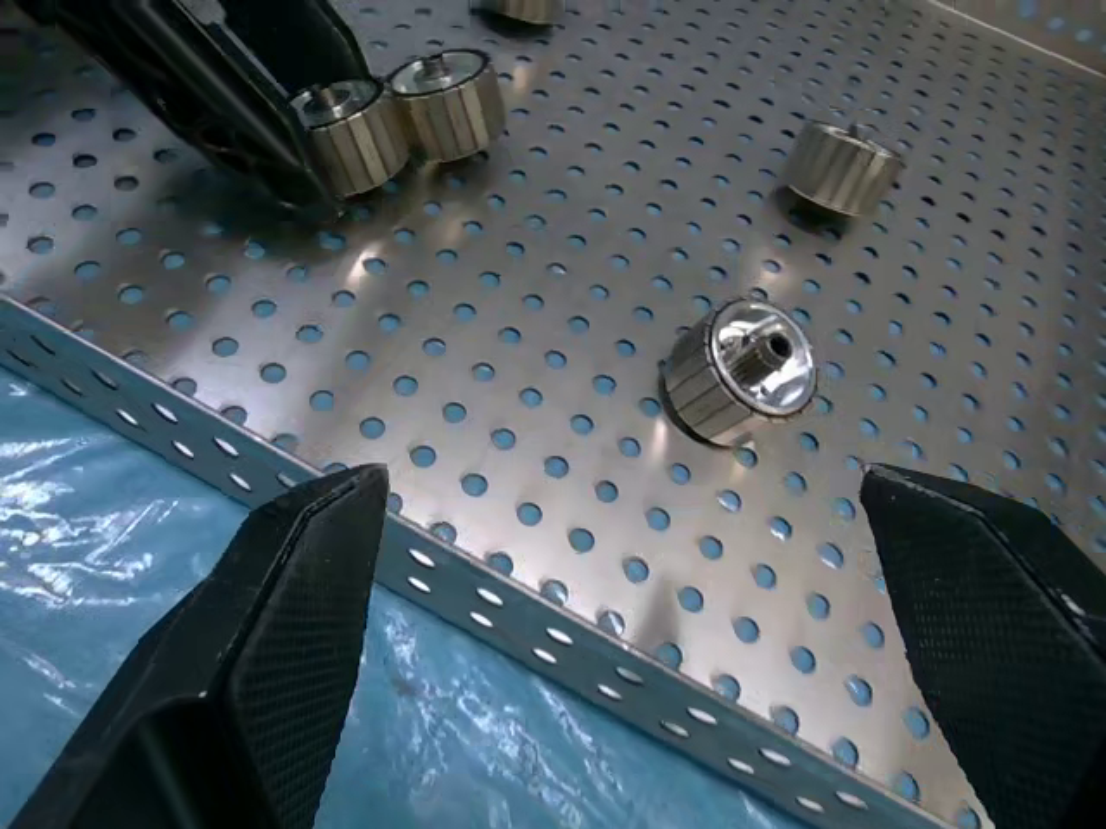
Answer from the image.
Could you tell me the width of the small shiny ribbed metal roller at <743, 363>? Answer: Around 4.0 centimeters
The small shiny ribbed metal roller at <743, 363> is how far from the camera? Answer: Around 17.1 centimeters
